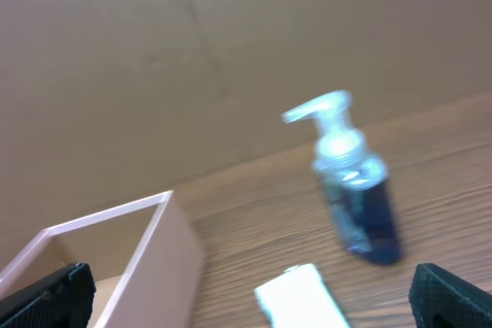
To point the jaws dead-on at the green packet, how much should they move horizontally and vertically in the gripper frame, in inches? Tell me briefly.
1.7 in right and 6.1 in down.
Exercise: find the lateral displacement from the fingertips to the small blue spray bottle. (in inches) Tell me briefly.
Just about 3.4 in right.
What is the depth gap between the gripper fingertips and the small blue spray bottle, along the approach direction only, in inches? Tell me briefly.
Looks like 7.5 in.
